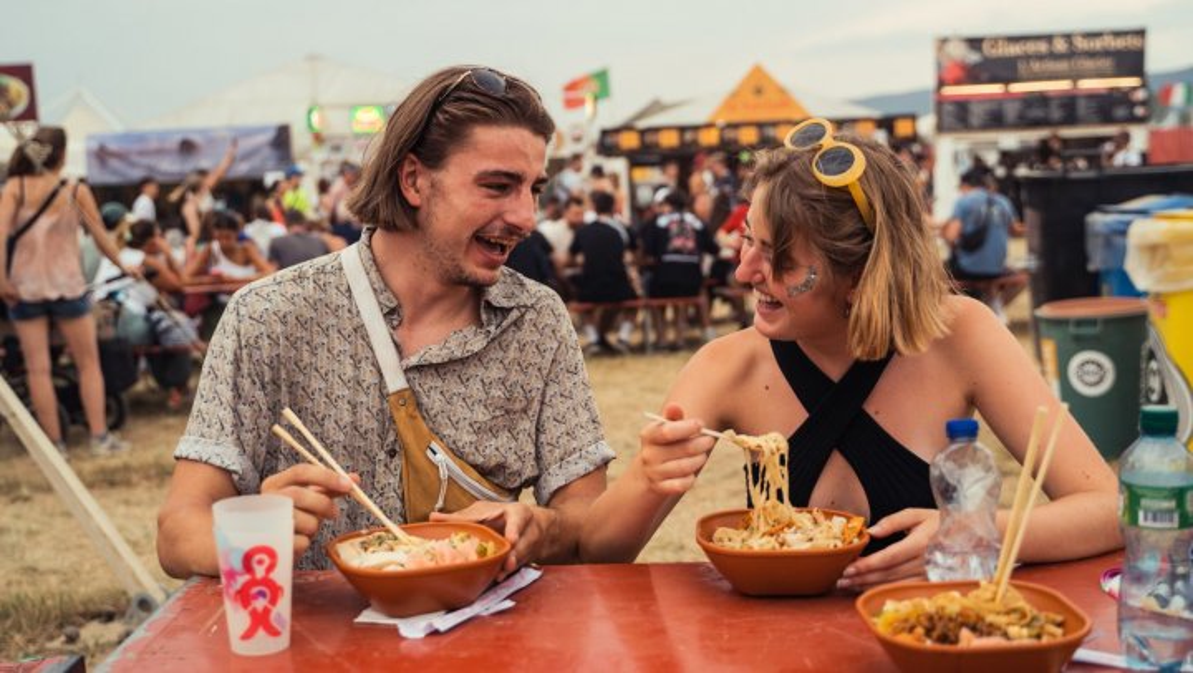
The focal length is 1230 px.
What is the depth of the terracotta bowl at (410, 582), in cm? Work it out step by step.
Edge pixels: (336, 569), (511, 545)
Physical size ≈ 25.9 cm
Size in the image = sqrt((511 - 336)^2 + (569 - 545)^2) = 177 px
Distance from the camera = focal length * physical size / size in the image = 1230 * 25.9 / 177 = 180.0 cm
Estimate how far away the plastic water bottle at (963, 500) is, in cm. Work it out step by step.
Edge pixels: (968, 417), (962, 580)
Physical size ≈ 25.0 cm
Size in the image = sqrt((968 - 962)^2 + (580 - 417)^2) = 163 px
Distance from the camera = focal length * physical size / size in the image = 1230 * 25.0 / 163 = 188.7 cm
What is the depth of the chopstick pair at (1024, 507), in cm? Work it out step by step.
Edge pixels: (1061, 402), (994, 593)
Physical size ≈ 26.2 cm
Size in the image = sqrt((1061 - 994)^2 + (593 - 402)^2) = 202 px
Distance from the camera = focal length * physical size / size in the image = 1230 * 26.2 / 202 = 159.5 cm
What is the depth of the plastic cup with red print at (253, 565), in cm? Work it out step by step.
Edge pixels: (253, 494), (263, 656)
Physical size ≈ 22.4 cm
Size in the image = sqrt((263 - 253)^2 + (656 - 494)^2) = 162 px
Distance from the camera = focal length * physical size / size in the image = 1230 * 22.4 / 162 = 170.1 cm
